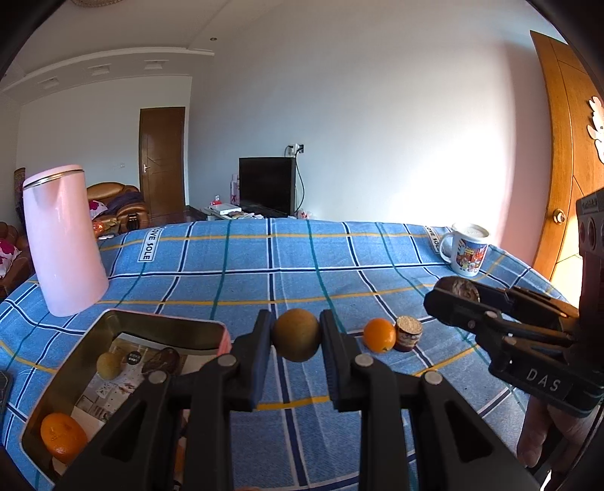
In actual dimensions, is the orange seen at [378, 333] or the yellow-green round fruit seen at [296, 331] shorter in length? yellow-green round fruit
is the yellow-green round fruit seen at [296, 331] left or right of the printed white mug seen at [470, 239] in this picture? left
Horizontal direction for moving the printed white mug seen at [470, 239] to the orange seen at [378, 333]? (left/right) left
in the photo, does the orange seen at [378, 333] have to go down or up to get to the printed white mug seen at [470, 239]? up
